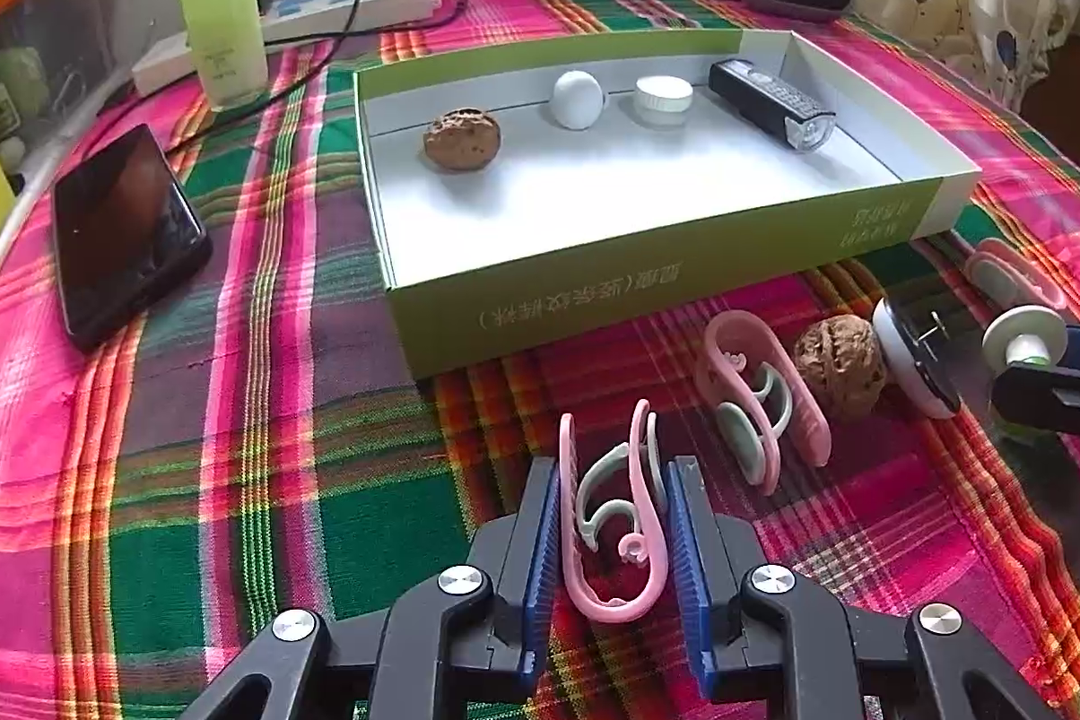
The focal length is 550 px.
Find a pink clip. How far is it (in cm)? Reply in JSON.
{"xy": [739, 341], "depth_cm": 14.8}
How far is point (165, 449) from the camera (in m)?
0.12
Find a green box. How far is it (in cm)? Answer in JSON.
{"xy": [749, 211], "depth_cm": 15.2}
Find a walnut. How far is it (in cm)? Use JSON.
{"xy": [465, 138], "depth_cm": 19.3}
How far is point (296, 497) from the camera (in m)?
0.12
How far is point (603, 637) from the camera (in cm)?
10.9
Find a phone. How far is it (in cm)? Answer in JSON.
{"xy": [152, 219], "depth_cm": 17.2}
